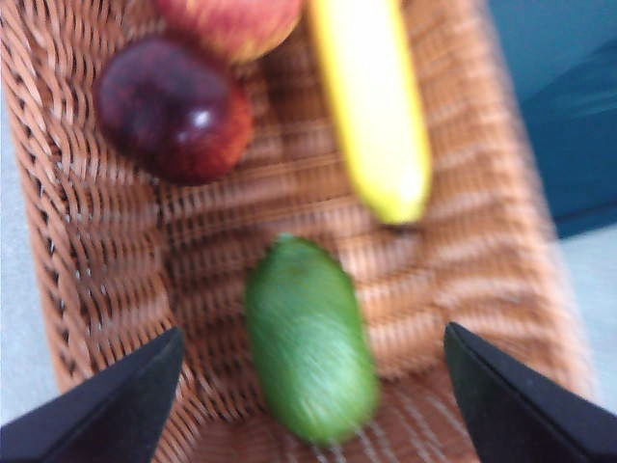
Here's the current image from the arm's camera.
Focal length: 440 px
To line up on the red-yellow apple at pixel <241, 29>, the camera view shows the gripper should go up.
Aligning the TCP with the dark red-purple fruit at pixel <172, 110> requires a shift to the left.
The gripper is lined up with the banana at pixel <359, 34> once it moves 1.9 centimeters to the right and 8.5 centimeters up.
The Euclidean distance from the gripper fingertips to the wicker basket at pixel <140, 256> is 11.8 centimeters.
The along-axis distance from the fingertips to the banana at pixel <359, 34> works out to 11.6 centimeters.
In this image, the red-yellow apple at pixel <241, 29> sits on the gripper's left.
